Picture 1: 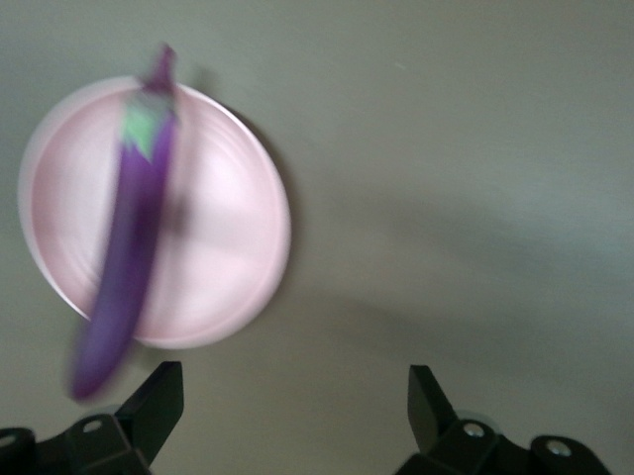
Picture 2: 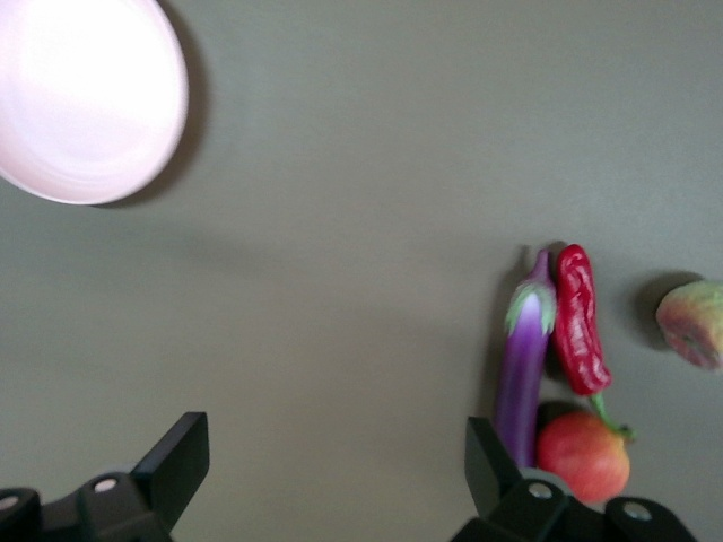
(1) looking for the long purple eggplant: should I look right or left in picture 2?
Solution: right
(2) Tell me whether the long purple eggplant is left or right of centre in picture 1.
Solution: left
